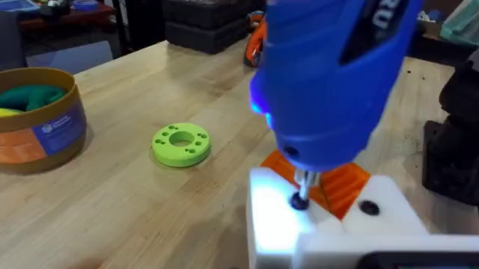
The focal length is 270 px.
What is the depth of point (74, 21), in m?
1.305
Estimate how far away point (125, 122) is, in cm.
47.6
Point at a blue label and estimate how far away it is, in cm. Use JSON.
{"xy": [60, 131], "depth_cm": 35.6}
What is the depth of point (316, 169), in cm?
13.0
